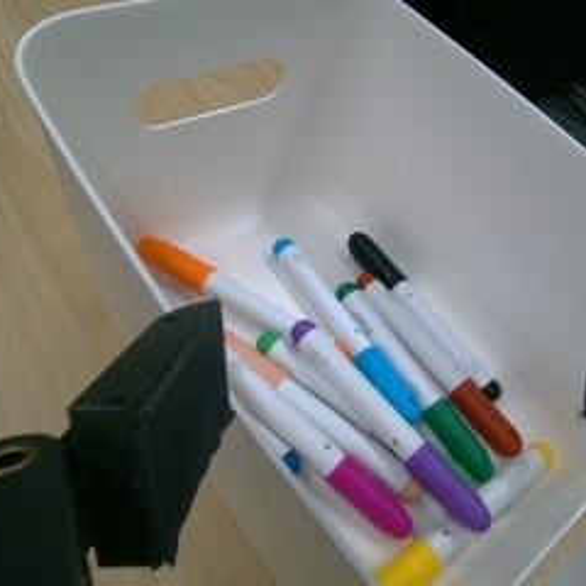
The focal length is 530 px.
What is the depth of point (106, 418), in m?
0.062
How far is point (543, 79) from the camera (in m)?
1.704
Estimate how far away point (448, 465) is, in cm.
25.8
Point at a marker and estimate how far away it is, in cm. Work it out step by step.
Location: (472, 404)
Edge pixels: (360, 276), (517, 454)
Apparent size = √((517 - 360)² + (454 - 276)²) = 237 px
Real size ≈ 13.4 cm
Depth = focal length · real size / apparent size = 530 · 13.4 / 237 = 30.0 cm
